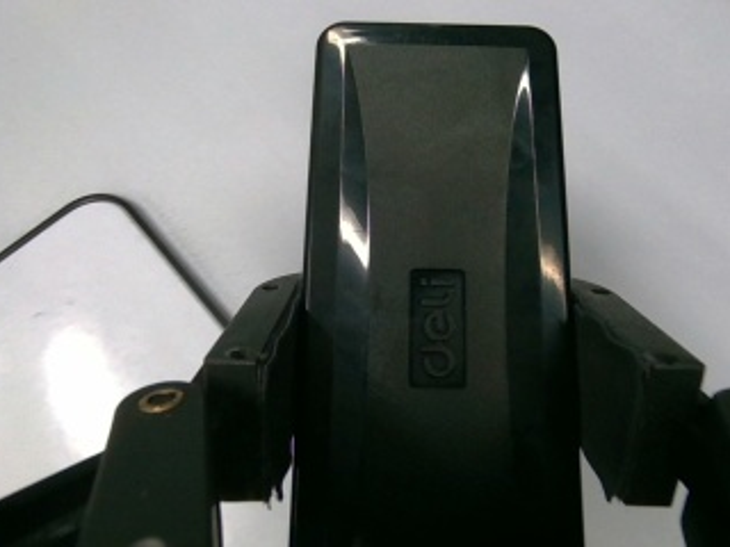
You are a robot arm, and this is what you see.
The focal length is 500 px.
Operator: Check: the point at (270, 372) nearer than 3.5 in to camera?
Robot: yep
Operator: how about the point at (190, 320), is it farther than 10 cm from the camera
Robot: yep
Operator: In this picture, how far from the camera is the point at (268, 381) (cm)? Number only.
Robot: 6.2
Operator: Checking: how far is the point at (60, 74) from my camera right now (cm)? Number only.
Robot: 23.2
